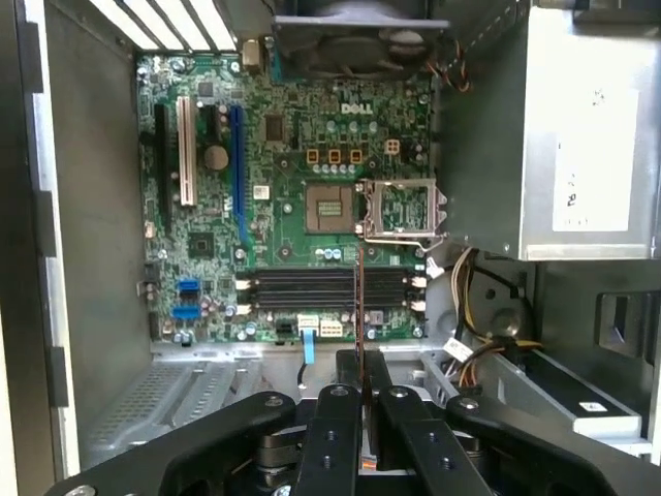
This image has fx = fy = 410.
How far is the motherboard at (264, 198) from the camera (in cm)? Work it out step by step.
True span ≈ 24.8 cm
Edges: (144, 200), (440, 197)
Span in pixels = √((440 - 144)² + (200 - 197)²) = 296 px
Distance from the camera = focal length × true span / span in pixels = 410 × 24.8 / 296 = 34.4 cm
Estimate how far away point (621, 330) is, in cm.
23.1
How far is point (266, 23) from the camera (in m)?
0.28
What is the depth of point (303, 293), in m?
0.36
